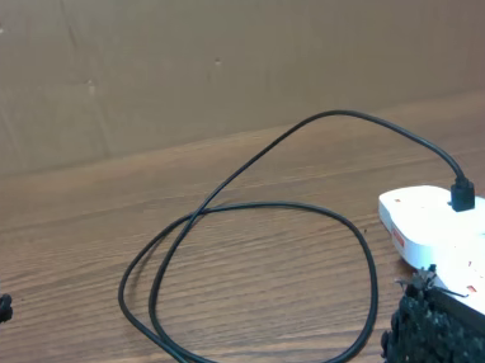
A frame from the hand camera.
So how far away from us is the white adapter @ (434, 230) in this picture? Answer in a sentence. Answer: Looking through the camera, the white adapter @ (434, 230) is about 28.9cm away.
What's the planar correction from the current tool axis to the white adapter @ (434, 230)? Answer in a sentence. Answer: To center the white adapter @ (434, 230) on the tool axis, the gripper moves 16.4cm to the right and 10.0cm down.
